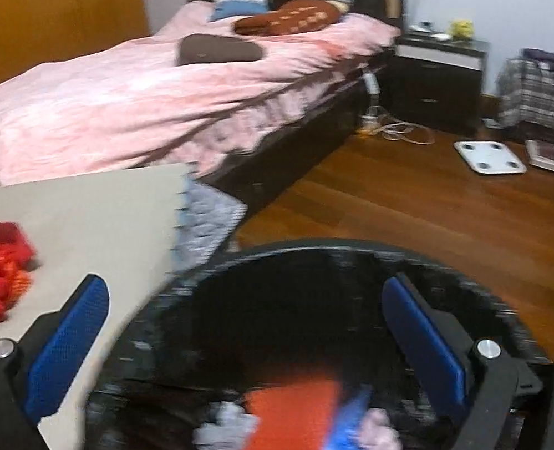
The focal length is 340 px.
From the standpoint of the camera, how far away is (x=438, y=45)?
4.451 feet

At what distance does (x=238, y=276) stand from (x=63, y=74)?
5.315 feet

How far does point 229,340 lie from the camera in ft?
1.042

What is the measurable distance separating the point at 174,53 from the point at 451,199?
4.307 feet

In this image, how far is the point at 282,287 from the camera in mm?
331

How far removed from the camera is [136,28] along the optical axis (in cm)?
296.8

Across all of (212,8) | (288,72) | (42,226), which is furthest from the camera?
(212,8)

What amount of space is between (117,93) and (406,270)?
0.862 m

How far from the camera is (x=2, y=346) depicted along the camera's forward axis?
6.1 centimetres

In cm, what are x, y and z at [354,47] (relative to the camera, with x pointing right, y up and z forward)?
(36.9, 79.3, 137.3)

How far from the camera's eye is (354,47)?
137.4 cm

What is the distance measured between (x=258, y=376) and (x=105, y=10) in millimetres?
3638

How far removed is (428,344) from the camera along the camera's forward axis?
0.271 feet

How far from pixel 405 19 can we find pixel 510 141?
931 millimetres

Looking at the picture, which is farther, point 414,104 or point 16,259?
point 414,104

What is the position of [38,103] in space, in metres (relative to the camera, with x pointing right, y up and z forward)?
(-0.687, 0.335, 0.757)

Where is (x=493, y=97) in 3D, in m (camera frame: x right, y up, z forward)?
(1.257, 0.670, 1.547)

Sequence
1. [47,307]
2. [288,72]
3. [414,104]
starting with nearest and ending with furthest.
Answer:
[47,307]
[288,72]
[414,104]

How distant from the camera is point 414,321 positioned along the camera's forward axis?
9.2 cm

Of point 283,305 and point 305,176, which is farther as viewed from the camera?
point 305,176

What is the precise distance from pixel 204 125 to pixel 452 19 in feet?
5.303

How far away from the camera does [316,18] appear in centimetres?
147.4

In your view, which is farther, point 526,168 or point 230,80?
point 526,168
